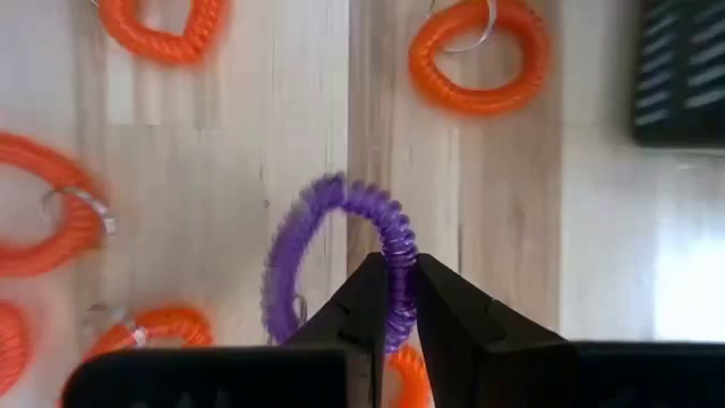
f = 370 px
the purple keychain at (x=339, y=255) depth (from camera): 14 cm
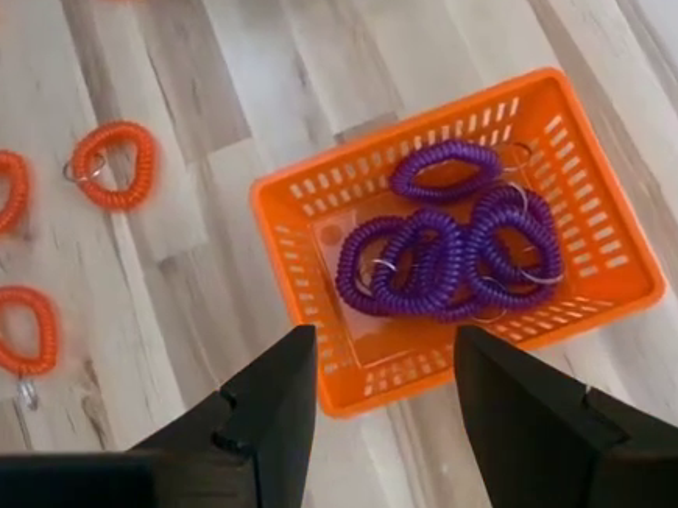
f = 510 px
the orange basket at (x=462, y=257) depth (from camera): 24 cm
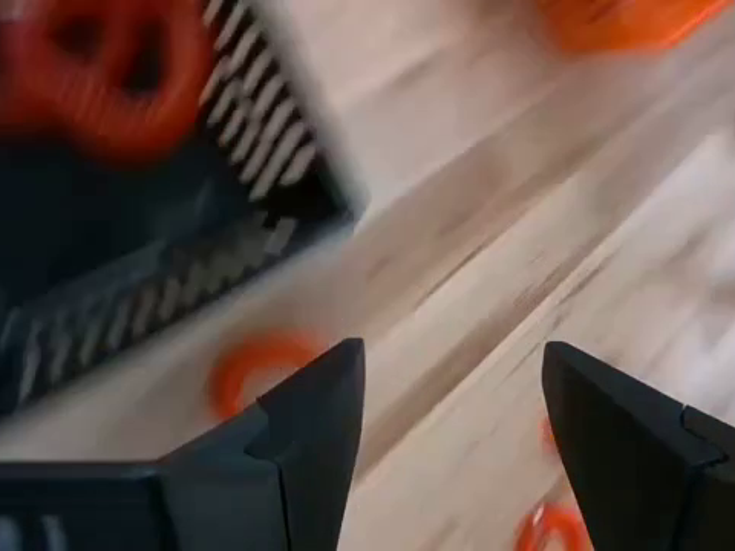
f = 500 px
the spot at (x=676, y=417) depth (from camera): 7 cm
